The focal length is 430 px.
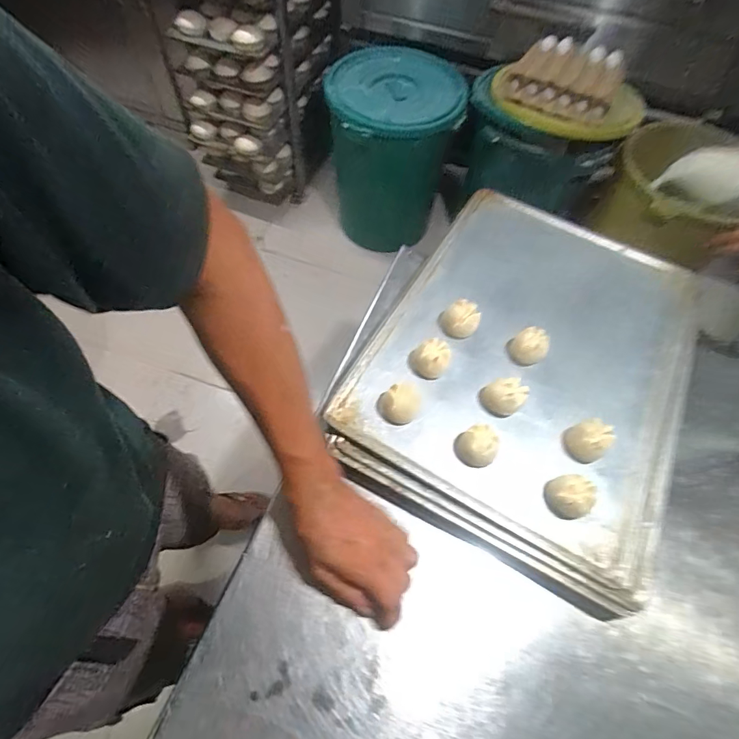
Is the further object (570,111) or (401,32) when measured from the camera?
(401,32)

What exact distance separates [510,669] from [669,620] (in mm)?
169

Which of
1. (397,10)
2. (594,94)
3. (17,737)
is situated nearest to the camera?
(17,737)

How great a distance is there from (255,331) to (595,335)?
42.5 cm

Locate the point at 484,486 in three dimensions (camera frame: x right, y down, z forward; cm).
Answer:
(11.8, 11.9, 43.7)

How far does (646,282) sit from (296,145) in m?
1.304

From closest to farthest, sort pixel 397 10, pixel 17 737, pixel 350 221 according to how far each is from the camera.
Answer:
1. pixel 17 737
2. pixel 397 10
3. pixel 350 221

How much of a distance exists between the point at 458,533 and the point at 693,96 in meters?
1.508

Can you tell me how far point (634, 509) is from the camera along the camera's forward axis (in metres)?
0.432

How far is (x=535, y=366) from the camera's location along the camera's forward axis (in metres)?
0.511

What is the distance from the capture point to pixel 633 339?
53.4 cm

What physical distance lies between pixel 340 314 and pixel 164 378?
64.7cm

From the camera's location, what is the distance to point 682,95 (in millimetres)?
1242

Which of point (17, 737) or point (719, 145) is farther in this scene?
point (719, 145)

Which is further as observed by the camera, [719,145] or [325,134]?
[325,134]

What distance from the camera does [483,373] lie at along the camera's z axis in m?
0.507

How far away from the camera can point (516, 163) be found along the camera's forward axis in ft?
4.208

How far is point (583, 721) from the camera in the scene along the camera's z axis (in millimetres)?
379

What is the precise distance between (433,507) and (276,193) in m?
1.461

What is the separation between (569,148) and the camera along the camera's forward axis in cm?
116.8

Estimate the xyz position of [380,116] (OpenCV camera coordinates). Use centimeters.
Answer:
(3.1, -72.2, 122.3)

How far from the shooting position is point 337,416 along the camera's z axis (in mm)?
463

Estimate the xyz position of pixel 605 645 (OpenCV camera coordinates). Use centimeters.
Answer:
(22.5, 26.3, 40.7)
